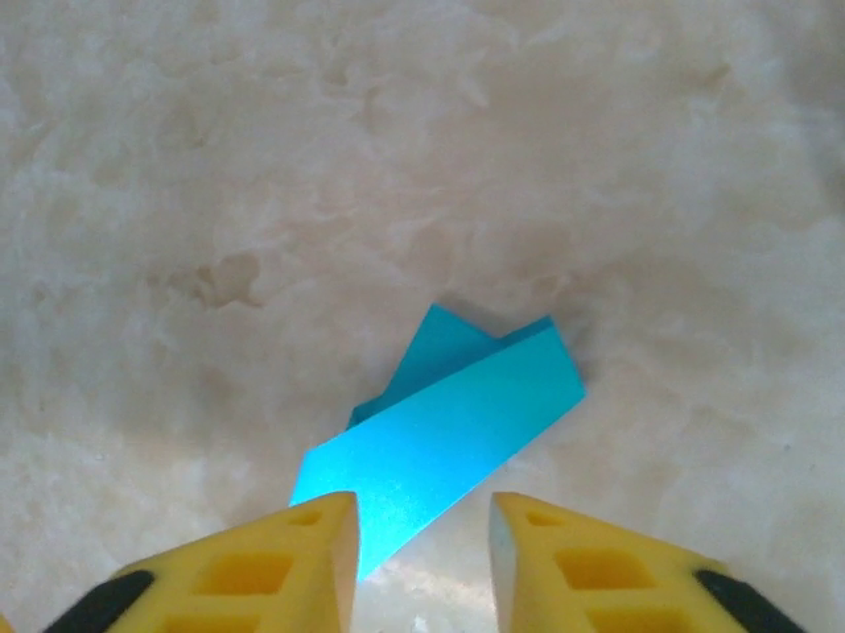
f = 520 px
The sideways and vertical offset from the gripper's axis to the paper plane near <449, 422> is 9 mm to the right and 35 mm down.
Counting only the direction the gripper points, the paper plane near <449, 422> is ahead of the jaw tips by 76 mm.
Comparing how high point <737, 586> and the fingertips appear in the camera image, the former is lower.
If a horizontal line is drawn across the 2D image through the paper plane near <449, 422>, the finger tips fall below it.
